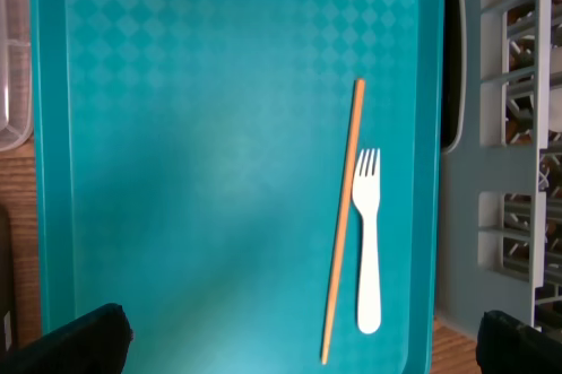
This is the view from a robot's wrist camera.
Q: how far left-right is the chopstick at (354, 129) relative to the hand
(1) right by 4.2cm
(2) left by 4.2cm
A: 1
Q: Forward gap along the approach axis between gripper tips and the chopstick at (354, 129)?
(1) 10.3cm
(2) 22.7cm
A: 2
